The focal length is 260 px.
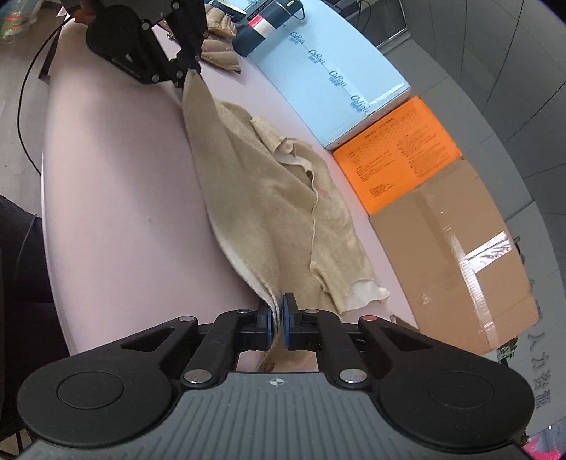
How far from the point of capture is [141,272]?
12.3cm

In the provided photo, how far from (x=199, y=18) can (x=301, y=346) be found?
10.86 inches

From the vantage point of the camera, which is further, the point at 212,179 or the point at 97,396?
the point at 212,179

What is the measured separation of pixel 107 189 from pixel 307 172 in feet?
0.857

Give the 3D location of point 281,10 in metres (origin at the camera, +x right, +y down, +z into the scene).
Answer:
(0.015, -0.576, 0.493)

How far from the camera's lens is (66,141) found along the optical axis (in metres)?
0.116

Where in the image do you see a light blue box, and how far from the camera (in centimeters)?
[329, 67], 56.4 centimeters

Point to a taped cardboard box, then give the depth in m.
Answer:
(456, 247), 0.469 m

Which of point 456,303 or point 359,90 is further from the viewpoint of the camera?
point 359,90

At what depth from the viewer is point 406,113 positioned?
0.556m

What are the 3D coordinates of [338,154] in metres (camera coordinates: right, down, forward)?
(0.166, -0.214, 0.664)

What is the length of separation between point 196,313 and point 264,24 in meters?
0.702

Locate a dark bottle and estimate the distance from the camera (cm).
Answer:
(264, 21), 51.6 cm

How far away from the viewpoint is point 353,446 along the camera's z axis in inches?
1.35

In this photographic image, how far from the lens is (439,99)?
125.53 inches

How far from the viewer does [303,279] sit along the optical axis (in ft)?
0.740

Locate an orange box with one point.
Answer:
[396,155]

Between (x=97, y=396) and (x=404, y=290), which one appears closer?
(x=97, y=396)

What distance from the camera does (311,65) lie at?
58.2cm

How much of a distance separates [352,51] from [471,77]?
365.4 cm

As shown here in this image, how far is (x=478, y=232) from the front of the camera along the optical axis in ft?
1.445
